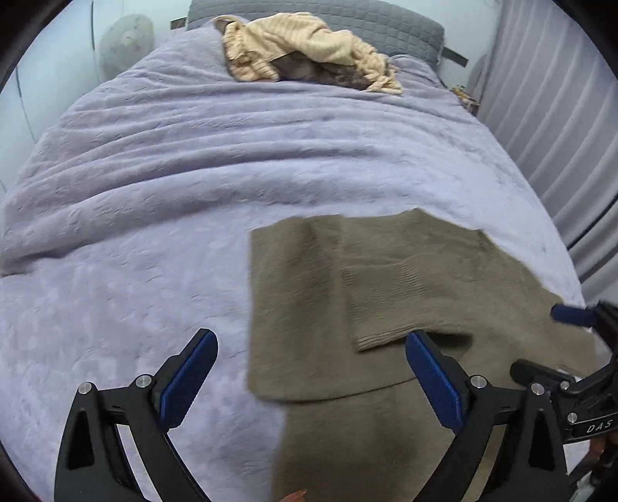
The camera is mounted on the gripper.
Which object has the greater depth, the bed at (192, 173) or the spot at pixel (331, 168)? spot at pixel (331, 168)
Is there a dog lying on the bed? No
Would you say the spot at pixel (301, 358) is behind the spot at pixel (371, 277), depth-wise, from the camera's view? no
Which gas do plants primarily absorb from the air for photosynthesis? Carbon dioxide
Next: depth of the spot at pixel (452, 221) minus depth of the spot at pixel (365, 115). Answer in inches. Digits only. -6.3
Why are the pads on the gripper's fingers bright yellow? They are blue, not yellow.
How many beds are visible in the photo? One
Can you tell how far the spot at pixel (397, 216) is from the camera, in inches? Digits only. 10.8
